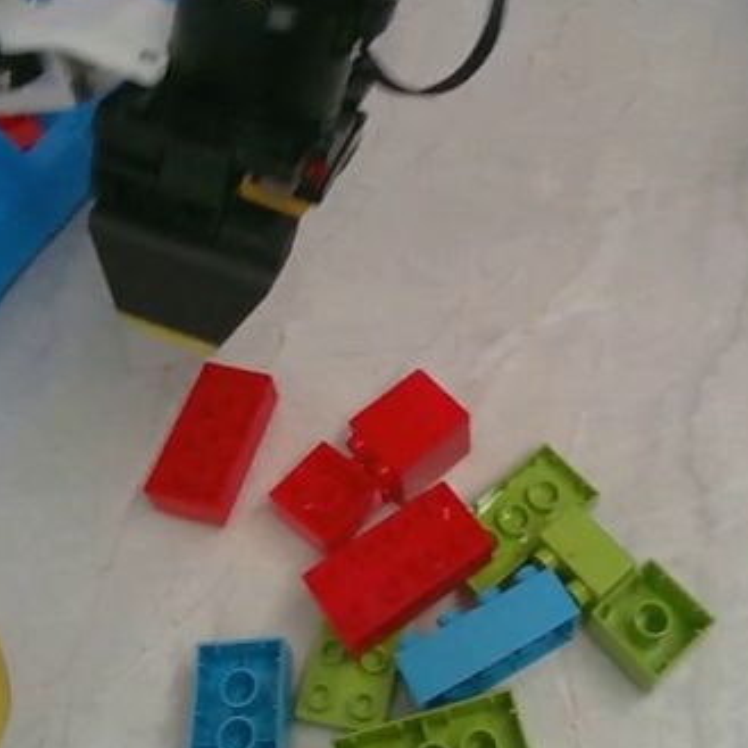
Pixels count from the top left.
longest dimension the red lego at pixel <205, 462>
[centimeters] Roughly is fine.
6
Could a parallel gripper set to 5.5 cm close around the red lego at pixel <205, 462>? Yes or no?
Yes.
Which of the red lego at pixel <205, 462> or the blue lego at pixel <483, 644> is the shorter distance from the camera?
blue lego
